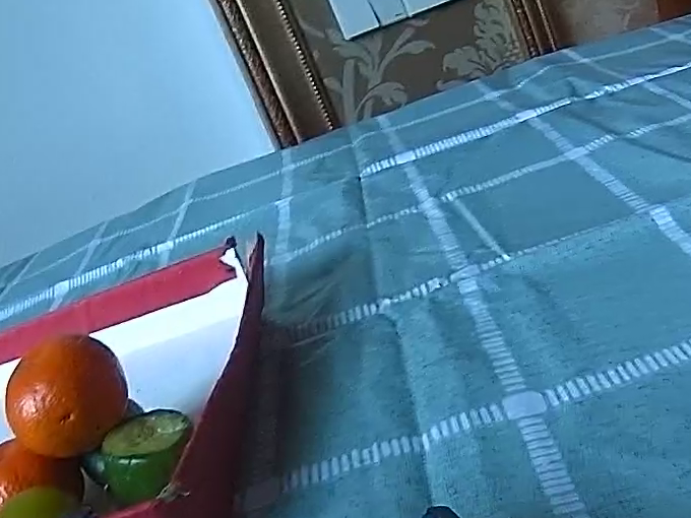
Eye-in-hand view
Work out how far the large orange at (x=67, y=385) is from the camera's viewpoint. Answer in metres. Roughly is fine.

0.25

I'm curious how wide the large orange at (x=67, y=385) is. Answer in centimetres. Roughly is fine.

4

